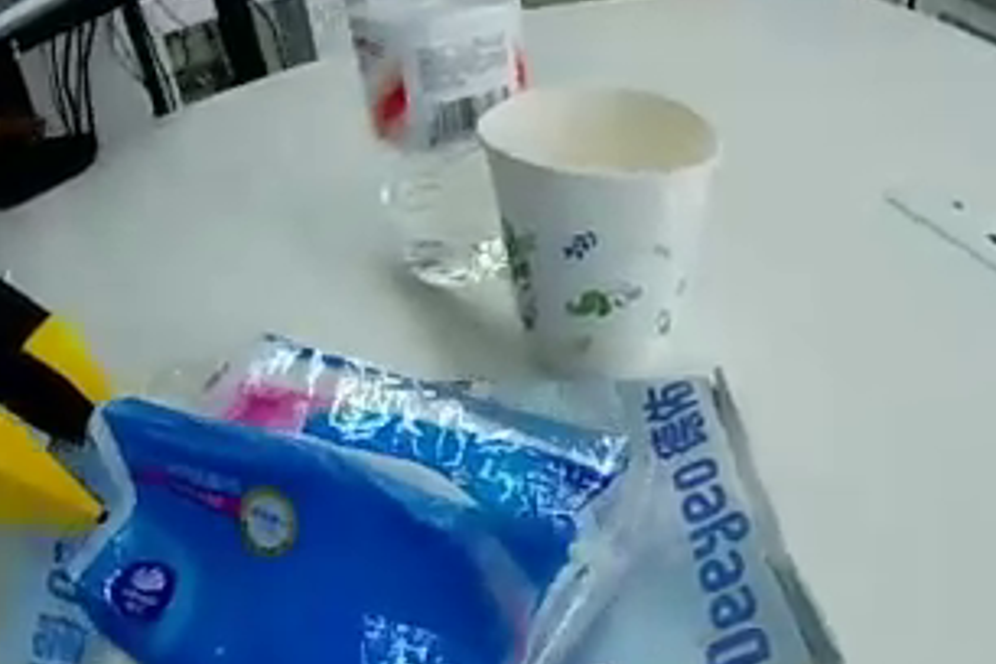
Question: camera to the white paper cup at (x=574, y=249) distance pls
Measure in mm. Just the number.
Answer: 183

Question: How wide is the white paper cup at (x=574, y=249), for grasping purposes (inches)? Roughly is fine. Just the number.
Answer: 2

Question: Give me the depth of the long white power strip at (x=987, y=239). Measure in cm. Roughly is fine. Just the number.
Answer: 27

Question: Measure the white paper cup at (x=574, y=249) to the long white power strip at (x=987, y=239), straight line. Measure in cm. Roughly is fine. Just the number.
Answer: 26

